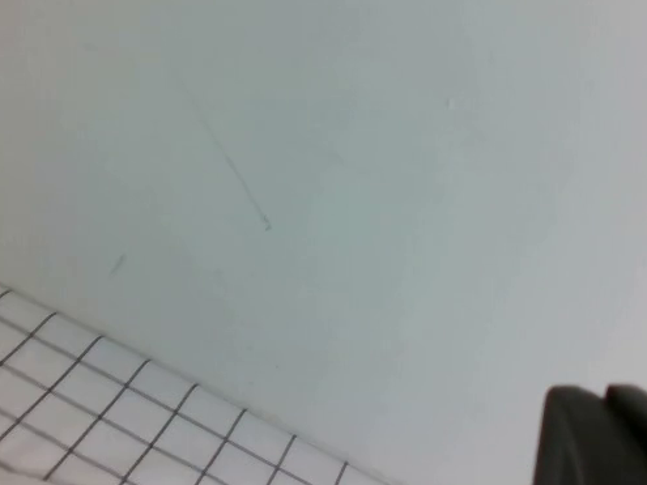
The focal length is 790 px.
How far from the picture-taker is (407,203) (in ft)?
1.71

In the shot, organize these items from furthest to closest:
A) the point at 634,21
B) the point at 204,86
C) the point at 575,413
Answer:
1. the point at 204,86
2. the point at 634,21
3. the point at 575,413

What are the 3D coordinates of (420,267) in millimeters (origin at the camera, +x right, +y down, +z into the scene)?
(66, 17, 547)

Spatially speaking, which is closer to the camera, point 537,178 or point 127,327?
point 537,178

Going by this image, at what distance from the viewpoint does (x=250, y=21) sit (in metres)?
0.48

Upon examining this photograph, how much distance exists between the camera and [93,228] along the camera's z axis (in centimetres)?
63.2

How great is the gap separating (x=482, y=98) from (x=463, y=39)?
1.45 inches

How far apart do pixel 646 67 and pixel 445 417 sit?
307 mm

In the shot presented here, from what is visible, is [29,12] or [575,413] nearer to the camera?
[575,413]

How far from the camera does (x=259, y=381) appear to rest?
668 mm

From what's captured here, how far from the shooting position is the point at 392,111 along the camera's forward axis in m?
0.49

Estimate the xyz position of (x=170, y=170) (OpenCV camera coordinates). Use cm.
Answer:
(-11.1, -5.3, 57.2)

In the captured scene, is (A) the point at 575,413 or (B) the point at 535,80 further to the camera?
(B) the point at 535,80

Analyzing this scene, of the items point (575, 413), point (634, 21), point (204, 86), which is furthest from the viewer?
point (204, 86)

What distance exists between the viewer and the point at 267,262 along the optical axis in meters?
0.59

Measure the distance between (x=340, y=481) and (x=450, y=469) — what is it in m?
0.09

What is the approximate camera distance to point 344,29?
46.6 cm

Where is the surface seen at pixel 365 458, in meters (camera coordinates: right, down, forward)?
(0.035, 0.182, 0.675)

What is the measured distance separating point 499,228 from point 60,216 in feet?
1.15

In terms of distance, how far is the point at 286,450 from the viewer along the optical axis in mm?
670

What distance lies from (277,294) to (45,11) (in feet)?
0.86

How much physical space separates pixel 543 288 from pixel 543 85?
14.1 cm

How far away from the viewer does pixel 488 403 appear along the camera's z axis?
0.59 meters
